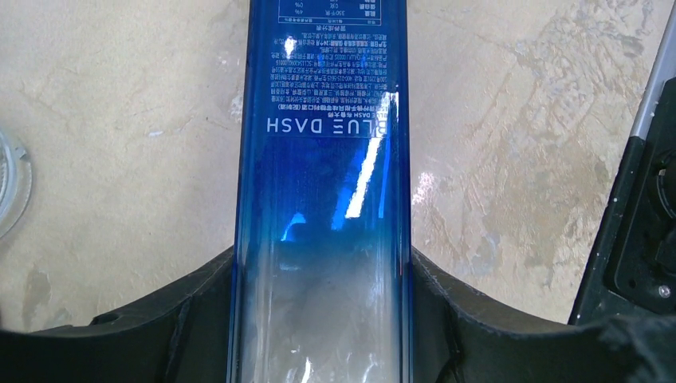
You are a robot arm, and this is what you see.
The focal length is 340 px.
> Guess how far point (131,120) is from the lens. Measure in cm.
It's 22.5 cm away.
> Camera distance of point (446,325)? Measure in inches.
It's about 3.2 in away.
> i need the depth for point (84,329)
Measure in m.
It's roughly 0.062 m from the lens.
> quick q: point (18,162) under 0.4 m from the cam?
Yes.
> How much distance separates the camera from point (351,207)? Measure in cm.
11.3 cm, roughly.
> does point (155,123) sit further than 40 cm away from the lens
No.
